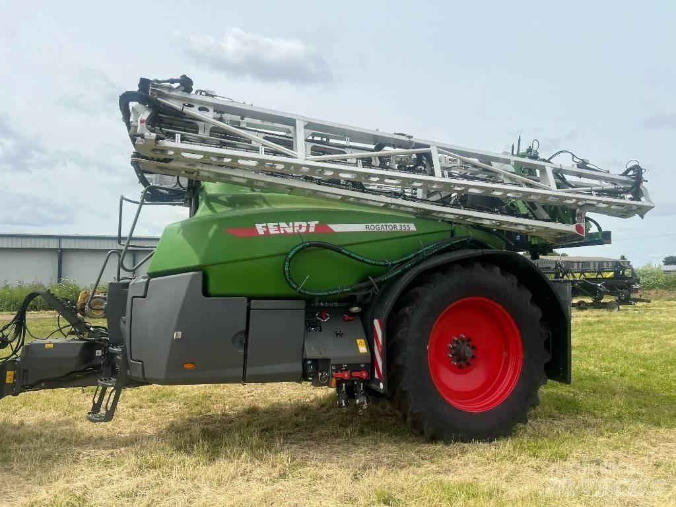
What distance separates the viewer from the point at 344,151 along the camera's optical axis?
4543 millimetres

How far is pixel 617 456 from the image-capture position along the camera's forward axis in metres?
3.79

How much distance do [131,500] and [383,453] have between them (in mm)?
1760

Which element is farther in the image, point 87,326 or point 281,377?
point 87,326

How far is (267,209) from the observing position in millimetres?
4184

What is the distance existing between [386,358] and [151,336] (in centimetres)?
181

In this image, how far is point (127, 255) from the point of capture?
16.2 ft

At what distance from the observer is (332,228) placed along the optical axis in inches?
170

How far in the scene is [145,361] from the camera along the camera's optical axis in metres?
3.94

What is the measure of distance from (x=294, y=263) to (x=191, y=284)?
802 millimetres

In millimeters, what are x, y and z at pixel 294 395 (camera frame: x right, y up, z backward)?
(-497, -1611, -5922)

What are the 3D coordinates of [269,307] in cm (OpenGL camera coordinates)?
(-54, -42, -408)

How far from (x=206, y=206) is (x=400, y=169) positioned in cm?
172

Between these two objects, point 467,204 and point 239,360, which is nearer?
point 239,360

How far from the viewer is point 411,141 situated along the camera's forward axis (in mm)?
4551

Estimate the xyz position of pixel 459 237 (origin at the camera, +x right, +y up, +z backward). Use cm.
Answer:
(110, 15, -475)

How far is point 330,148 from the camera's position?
4488 mm

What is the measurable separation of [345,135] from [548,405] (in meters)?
3.40

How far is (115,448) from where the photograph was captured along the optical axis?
161 inches

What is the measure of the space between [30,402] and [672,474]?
19.3ft

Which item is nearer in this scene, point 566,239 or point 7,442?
point 7,442
